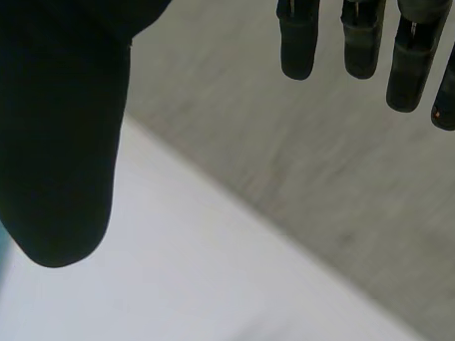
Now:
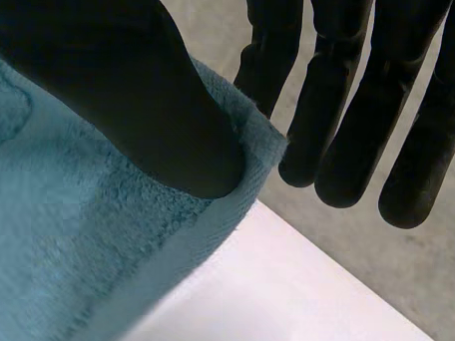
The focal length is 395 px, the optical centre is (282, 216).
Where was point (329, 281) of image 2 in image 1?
[381, 335]
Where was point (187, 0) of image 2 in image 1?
[244, 89]
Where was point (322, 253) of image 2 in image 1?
[374, 306]
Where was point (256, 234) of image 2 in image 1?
[313, 295]
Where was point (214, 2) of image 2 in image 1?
[267, 89]
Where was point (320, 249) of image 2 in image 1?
[372, 302]
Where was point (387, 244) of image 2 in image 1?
[434, 297]
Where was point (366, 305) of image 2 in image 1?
out of view
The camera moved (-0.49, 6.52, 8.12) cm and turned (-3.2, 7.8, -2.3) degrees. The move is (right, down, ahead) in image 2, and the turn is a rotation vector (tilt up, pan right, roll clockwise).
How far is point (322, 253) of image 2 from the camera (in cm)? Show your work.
Match in image 1: (374, 306)
Lens distortion: small
With the camera's turn undone = (374, 306) rotated by (3.2, -7.8, 2.3) degrees = (315, 284)
Shift in y = 284 - 253 = 31 px
Pixels from centre = 284 - 216 = 68 px
Depth = (focal length · move down - pixels from centre · move ahead) / shift = (395 · 6.52 - 68 · 8.12) / 31 = (2575.4 - 552.16) / 31 = 2023.24 / 31 = 65.3 cm
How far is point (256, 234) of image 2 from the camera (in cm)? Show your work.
Match in image 1: (313, 295)
Lens distortion: small
With the camera's turn undone = (313, 295) rotated by (3.2, -7.8, 2.3) degrees = (256, 272)
Shift in y = 272 - 234 = 38 px
Pixels from centre = 272 - 216 = 56 px
Depth = (focal length · move down - pixels from centre · move ahead) / shift = (395 · 6.52 - 56 · 8.12) / 38 = (2575.4 - 454.72) / 38 = 2120.68 / 38 = 55.8 cm
